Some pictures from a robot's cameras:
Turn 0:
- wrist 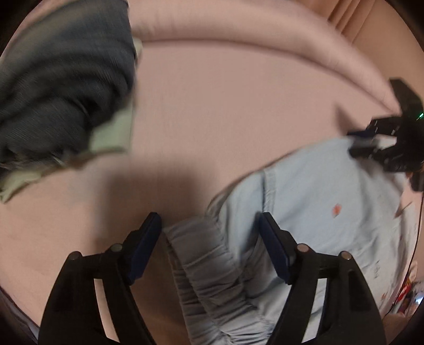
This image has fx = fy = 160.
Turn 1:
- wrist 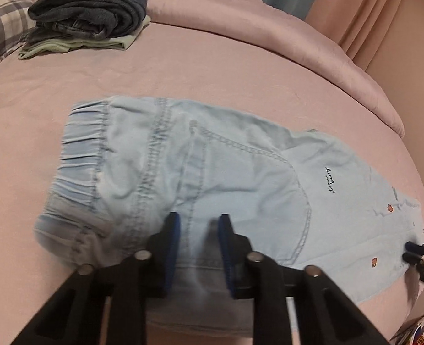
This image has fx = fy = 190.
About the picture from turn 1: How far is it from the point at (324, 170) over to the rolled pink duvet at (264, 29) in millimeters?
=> 408
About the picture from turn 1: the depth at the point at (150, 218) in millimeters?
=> 103
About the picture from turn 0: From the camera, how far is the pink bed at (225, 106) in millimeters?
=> 163
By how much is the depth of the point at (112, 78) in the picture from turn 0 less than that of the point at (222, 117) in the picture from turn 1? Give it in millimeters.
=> 68
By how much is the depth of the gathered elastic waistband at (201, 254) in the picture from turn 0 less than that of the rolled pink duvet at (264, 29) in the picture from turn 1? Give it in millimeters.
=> 282
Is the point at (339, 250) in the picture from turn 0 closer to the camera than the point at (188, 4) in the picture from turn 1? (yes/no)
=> Yes
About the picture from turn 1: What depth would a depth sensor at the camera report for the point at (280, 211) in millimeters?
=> 141
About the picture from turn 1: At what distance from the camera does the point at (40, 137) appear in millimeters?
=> 121
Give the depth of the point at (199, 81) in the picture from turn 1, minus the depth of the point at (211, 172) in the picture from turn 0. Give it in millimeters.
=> 101
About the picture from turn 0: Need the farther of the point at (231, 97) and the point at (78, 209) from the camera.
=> point at (231, 97)
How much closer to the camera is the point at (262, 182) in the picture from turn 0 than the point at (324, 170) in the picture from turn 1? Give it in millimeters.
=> 70
